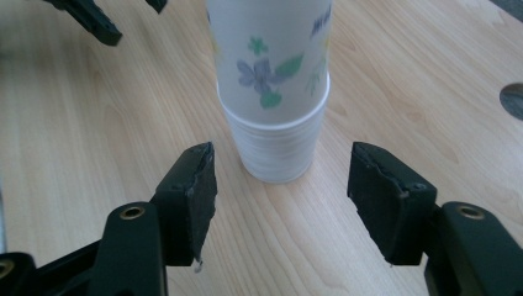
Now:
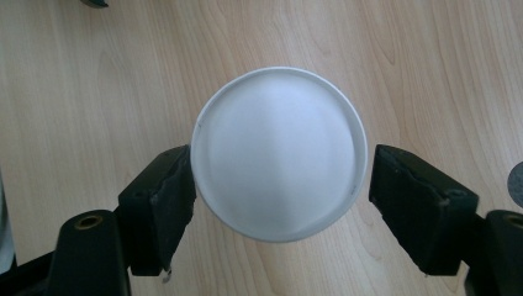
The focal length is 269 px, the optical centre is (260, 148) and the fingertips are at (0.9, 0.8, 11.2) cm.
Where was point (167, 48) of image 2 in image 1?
[163, 88]
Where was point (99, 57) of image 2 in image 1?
[104, 110]
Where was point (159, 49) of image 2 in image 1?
[157, 90]
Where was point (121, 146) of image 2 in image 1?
[130, 175]
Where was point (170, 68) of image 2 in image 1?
[169, 102]
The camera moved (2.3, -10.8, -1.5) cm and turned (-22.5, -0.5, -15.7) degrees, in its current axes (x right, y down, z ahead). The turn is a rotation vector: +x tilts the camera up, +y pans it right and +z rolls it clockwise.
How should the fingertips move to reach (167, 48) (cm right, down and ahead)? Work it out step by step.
Same point in image 1: (163, 88)
Lens distortion: small
Without the rotation = (163, 88) rotated by (22.5, 0.5, 15.7) degrees = (186, -71)
Parallax in y = -71 - 48 = -119 px
Pixels from centre = -71 - 148 = -219 px
Depth = (focal length · move down - pixels from centre · move ahead) / parallax = (269 · (-10.8) - (-219) · (-1.5)) / (-119) = (-2905.2 - 328.5) / (-119) = -3233.7 / (-119) = 27.2 cm
Right of the camera = (x - centre x) · depth / focal length = (167 - 260) · 27.2 / 269 = -9.4 cm
Down from the camera = (y - centre y) · depth / focal length = (48 - 148) · 27.2 / 269 = -10.1 cm
Offset = (right, down, depth) - fingertips = (-9.4, -10.1, 27.2) - (0.9, 0.8, 11.2) = (-10.3, -10.9, 16.0) cm
Between the fingers? no
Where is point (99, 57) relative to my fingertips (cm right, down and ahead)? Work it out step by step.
Same point in image 1: (104, 110)
Lens distortion: small
Without the rotation = (104, 110) rotated by (22.5, 0.5, 15.7) degrees = (113, -61)
Parallax in y = -61 - 57 = -118 px
Pixels from centre = -61 - 148 = -209 px
Depth = (focal length · move down - pixels from centre · move ahead) / parallax = (269 · (-10.8) - (-209) · (-1.5)) / (-118) = (-2905.2 - 313.5) / (-118) = -3218.7 / (-118) = 27.3 cm
Right of the camera ≈ -16.5 cm
Down from the camera ≈ -9.4 cm
Offset = (right, down, depth) - fingertips = (-16.5, -9.4, 27.3) - (0.9, 0.8, 11.2) = (-17.4, -10.2, 16.1) cm
Between the fingers? no
